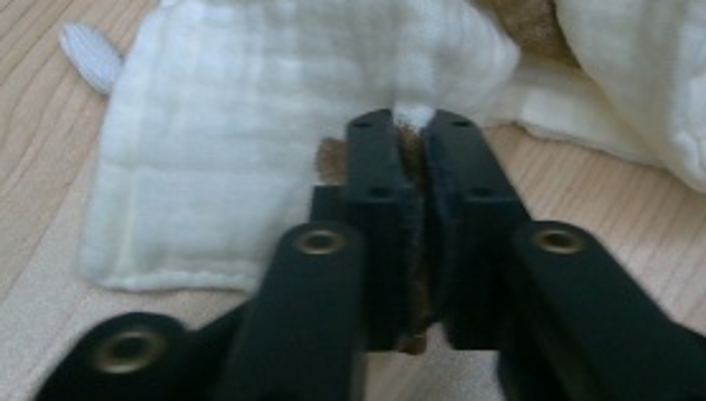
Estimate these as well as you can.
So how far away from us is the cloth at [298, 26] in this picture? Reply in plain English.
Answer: Its depth is about 0.099m.
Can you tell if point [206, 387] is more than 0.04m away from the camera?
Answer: yes
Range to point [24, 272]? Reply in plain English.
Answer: Maybe 0.115m.
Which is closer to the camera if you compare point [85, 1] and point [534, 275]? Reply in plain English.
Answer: Point [534, 275], I think.
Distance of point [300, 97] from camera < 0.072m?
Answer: no
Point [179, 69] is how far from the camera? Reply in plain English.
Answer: Around 0.104m.
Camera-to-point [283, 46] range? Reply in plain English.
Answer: Estimated at 0.101m.
